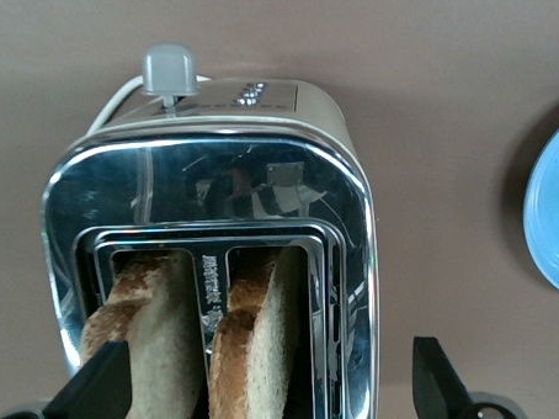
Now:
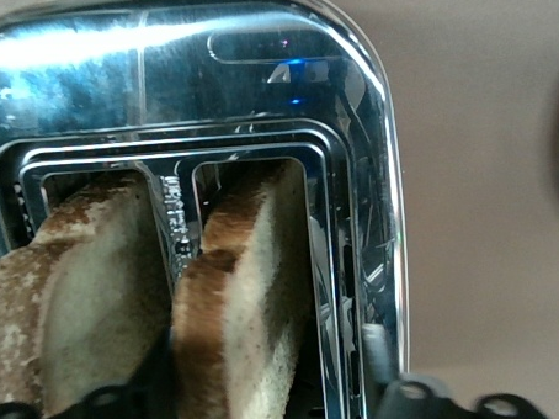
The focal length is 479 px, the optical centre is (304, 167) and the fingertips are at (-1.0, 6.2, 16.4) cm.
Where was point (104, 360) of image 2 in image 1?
[153, 390]
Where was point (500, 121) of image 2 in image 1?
[459, 180]
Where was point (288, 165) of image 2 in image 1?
[294, 248]
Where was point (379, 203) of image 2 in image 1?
[361, 277]
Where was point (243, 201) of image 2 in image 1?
[258, 270]
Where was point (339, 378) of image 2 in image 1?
[325, 401]
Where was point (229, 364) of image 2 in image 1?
[248, 395]
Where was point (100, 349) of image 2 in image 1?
[152, 381]
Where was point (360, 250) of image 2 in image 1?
[346, 309]
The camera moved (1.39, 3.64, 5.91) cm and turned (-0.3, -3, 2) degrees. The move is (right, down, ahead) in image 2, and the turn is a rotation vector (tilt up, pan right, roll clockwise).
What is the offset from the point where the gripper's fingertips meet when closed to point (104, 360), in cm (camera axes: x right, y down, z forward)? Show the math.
Same point in image 1: (153, 390)
Lens distortion: small
Corrected for the turn = (153, 390) rotated by (0.3, 3, -2) degrees = (188, 388)
Shift in x = 188 - 104 = 84 px
Pixels from centre = 188 - 304 = -116 px
Depth = (focal length · move right - pixels from centre · move ahead) / shift = (479 · 1.39 - (-116) · 5.91) / 84 = (665.81 - (-685.56)) / 84 = 1351.37 / 84 = 16.1 cm
Right of the camera = (x - centre x) · depth / focal length = (104 - 304) · 16.1 / 479 = -6.7 cm
Down from the camera = (y - centre y) · depth / focal length = (360 - 167) · 16.1 / 479 = 6.5 cm
From the fingertips = (right, down, depth) - fingertips = (-6.7, 6.5, 16.1) - (-1.0, 6.2, 16.4) = (-5.7, 0.3, -0.3) cm
Would the fingertips close on that exact spot? no
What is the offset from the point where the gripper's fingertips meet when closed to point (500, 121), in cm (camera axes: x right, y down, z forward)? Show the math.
Same point in image 1: (459, 180)
Lens distortion: small
Corrected for the turn = (459, 180) rotated by (0.3, 3, -2) degrees = (488, 172)
Shift in y = 172 - 121 = 51 px
Pixels from centre = 172 - 167 = 5 px
Depth = (focal length · move down - pixels from centre · move ahead) / shift = (479 · 3.64 - 5 · 5.91) / 51 = (1743.56 - 29.55) / 51 = 1714.01 / 51 = 33.6 cm
Right of the camera = (x - centre x) · depth / focal length = (500 - 304) · 33.6 / 479 = 13.7 cm
Down from the camera = (y - centre y) · depth / focal length = (121 - 167) · 33.6 / 479 = -3.2 cm
From the fingertips = (right, down, depth) - fingertips = (13.7, -3.2, 33.6) - (-1.0, 6.2, 16.4) = (14.7, -9.4, 17.2) cm
Would the fingertips close on that exact spot? no
